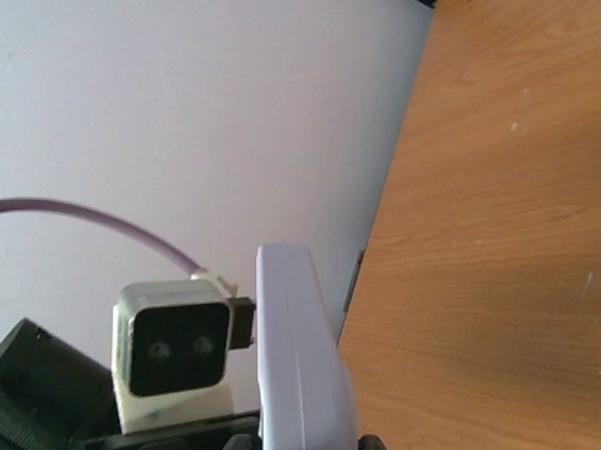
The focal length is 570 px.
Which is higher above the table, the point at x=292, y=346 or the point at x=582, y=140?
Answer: The point at x=292, y=346 is higher.
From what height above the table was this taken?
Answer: It's 29.9 cm up.
